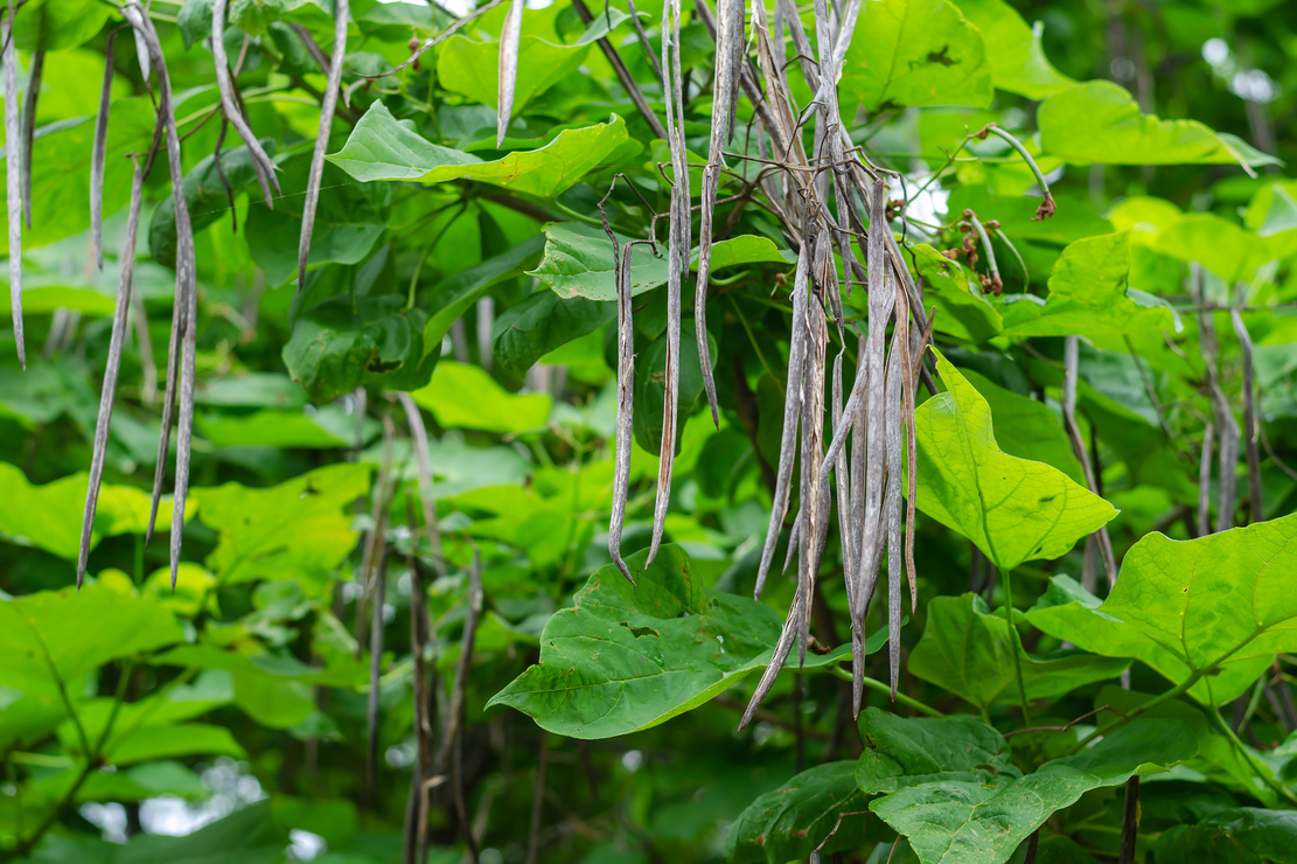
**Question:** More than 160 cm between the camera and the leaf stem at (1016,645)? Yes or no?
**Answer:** no

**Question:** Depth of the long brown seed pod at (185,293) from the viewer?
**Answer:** 74.1 cm.

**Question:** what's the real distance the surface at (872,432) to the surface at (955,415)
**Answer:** I get 4.9 cm.

